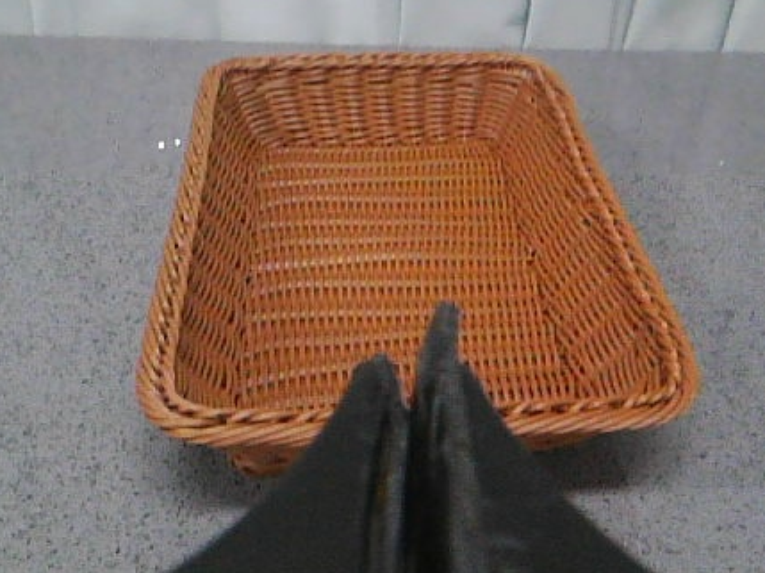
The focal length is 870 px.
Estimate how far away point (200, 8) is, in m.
0.766
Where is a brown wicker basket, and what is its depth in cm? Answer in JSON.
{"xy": [359, 190], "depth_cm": 58.2}
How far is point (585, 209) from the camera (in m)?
0.496
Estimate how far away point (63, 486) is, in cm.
40.1
